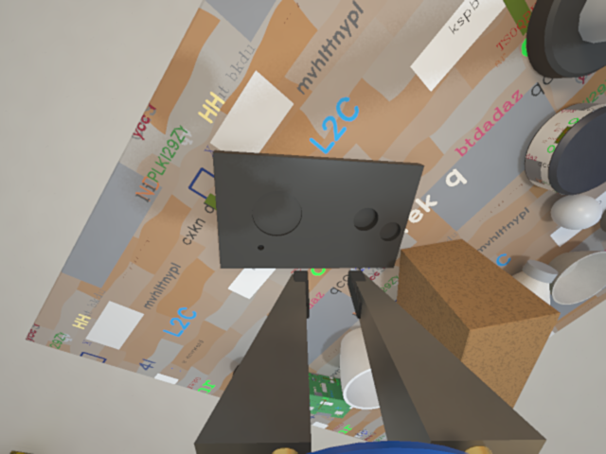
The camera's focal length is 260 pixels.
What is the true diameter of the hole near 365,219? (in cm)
3 centimetres.

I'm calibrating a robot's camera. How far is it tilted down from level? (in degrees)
62°.

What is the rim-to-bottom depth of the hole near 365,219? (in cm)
1 centimetre.

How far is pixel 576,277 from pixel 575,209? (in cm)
15 centimetres.

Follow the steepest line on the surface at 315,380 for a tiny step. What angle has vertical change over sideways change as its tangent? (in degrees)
90°.

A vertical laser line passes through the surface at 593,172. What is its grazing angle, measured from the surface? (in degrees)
90°.

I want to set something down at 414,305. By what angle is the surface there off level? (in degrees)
90°.

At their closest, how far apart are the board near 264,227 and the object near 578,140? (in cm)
11 centimetres.

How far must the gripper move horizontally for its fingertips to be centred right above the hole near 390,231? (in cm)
11 centimetres.

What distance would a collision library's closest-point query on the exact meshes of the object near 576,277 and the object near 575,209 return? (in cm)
4 centimetres.

